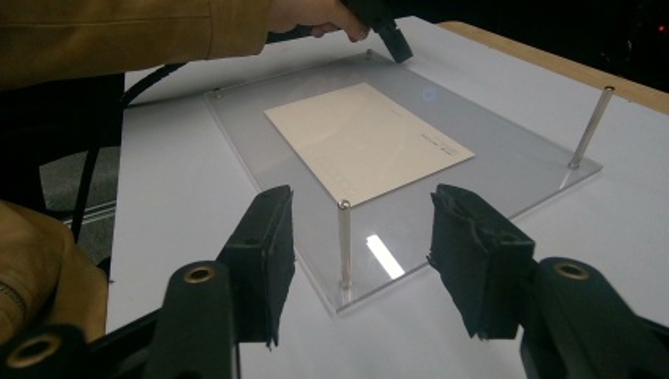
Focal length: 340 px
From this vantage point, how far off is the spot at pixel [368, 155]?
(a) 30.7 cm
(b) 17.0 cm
(a) 30.7 cm
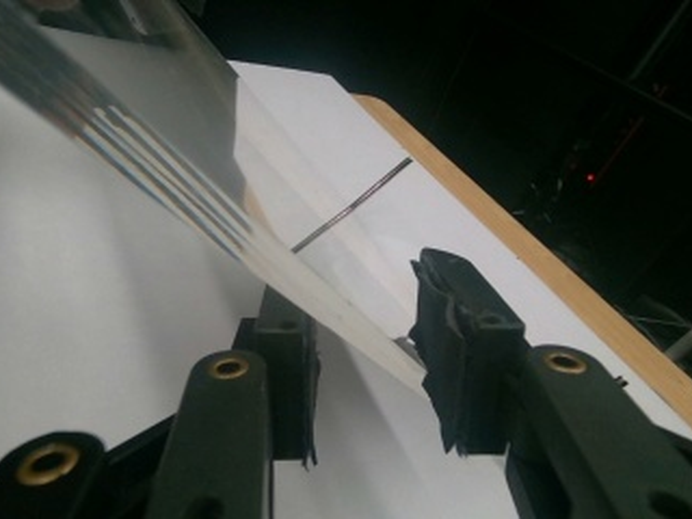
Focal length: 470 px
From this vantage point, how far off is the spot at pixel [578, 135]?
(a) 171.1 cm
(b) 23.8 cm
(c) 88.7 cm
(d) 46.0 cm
(a) 171.1 cm
